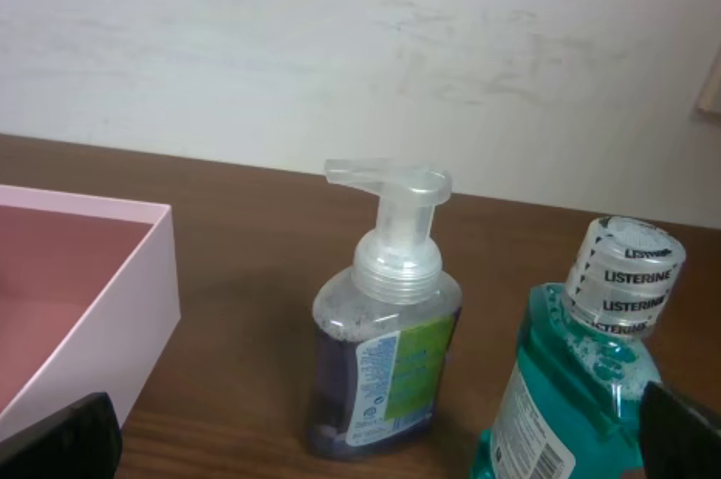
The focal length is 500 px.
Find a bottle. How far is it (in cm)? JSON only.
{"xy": [386, 306], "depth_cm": 23.2}
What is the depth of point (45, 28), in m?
0.56
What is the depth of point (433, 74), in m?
0.56
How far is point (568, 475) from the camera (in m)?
0.18
